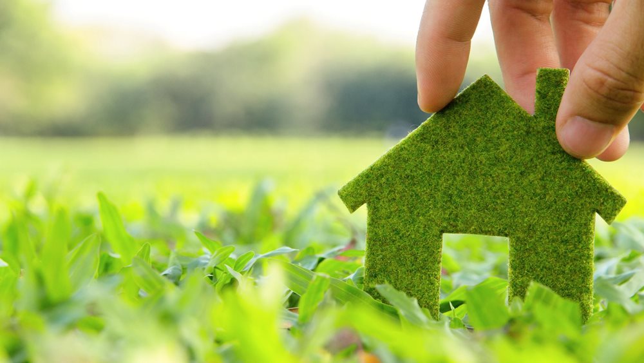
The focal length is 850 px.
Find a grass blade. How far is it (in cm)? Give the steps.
Pixel: (116, 230)
Opposite edges: (98, 193), (131, 262)
Apparent size = sqrt((131 - 98)^2 + (262 - 193)^2) = 76 px
Real size ≈ 2.3 cm
Depth = focal length * real size / apparent size = 850 * 2.3 / 76 = 25.7 cm
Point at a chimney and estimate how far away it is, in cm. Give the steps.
Pixel: (549, 93)
Opposite edges: (543, 122), (554, 68)
Apparent size = sqrt((554 - 543)^2 + (122 - 68)^2) = 55 px
Real size ≈ 1.5 cm
Depth = focal length * real size / apparent size = 850 * 1.5 / 55 = 23.2 cm
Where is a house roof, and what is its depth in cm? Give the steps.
Pixel: (487, 160)
Opposite edges: (338, 193), (585, 162)
Apparent size = sqrt((585 - 338)^2 + (193 - 162)^2) = 249 px
Real size ≈ 6.8 cm
Depth = focal length * real size / apparent size = 850 * 6.8 / 249 = 23.2 cm
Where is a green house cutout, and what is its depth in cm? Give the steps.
Pixel: (485, 196)
Opposite edges: (348, 207), (608, 184)
Apparent size = sqrt((608 - 348)^2 + (207 - 184)^2) = 261 px
Real size ≈ 7.1 cm
Depth = focal length * real size / apparent size = 850 * 7.1 / 261 = 23.1 cm
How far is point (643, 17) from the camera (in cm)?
21.4
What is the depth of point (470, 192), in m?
0.231
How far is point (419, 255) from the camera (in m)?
0.230
